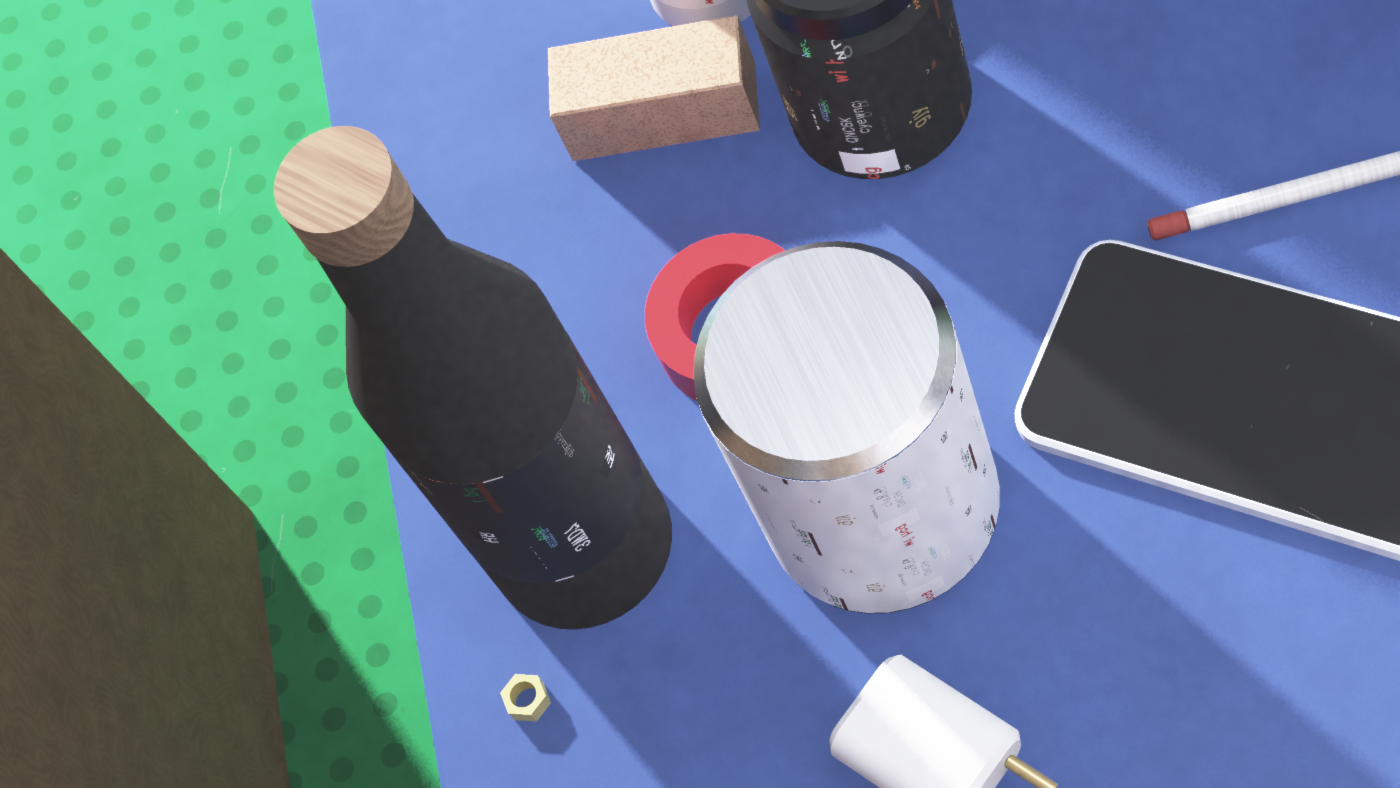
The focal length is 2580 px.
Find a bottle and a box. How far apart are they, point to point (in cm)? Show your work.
Bottle: at (478, 392), depth ≈ 68.1 cm
Box: at (653, 88), depth ≈ 85.9 cm
Difference in the image plane ≈ 11.0 cm
Depth difference = 85.9 - 68.1 = 17.8 cm
Total distance = sqrt(difference in the image plane^2 + depth difference^2) = sqrt(11.0^2 + 17.8^2) = 20.9 cm
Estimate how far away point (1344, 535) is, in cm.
76.3
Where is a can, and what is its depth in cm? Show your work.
Pixel: (850, 424)
Edge pixels: (739, 486), (965, 369)
Size in pixels = sqrt((965 - 739)^2 + (486 - 369)^2) = 254 px
Real size ≈ 7.2 cm
Distance from the camera = focal length * real size / size in pixels = 2580 * 7.2 / 254 = 73.1 cm
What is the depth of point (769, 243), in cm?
83.6
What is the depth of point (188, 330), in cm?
162.9
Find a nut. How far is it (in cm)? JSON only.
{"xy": [518, 687], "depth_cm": 80.5}
